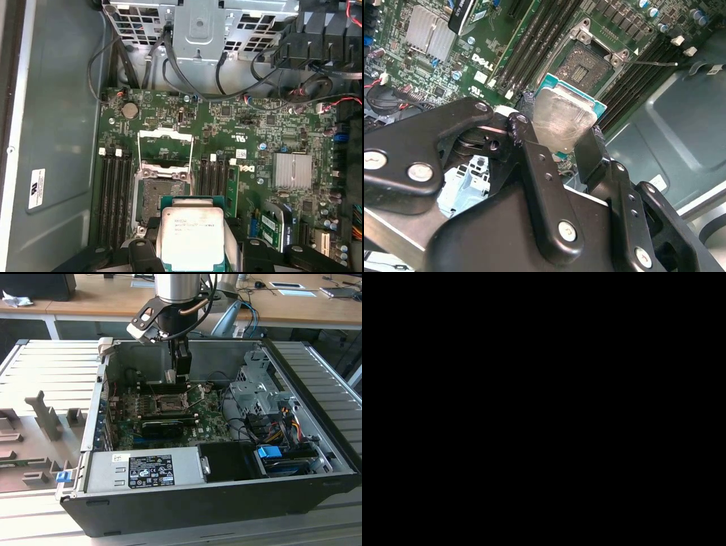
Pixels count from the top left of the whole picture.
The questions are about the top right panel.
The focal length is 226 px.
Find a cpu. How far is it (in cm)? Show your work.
Position in the image: (562, 116)
Opposite edges: (534, 102), (584, 131)
Span in the image = sqrt((584 - 534)^2 + (131 - 102)^2) = 58 px
True span: about 3.9 cm
Distance from the camera = focal length * true span / span in the image = 226 * 3.9 / 58 = 15.2 cm
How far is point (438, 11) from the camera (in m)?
0.226
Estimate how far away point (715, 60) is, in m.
0.219
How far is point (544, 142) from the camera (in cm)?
15.6
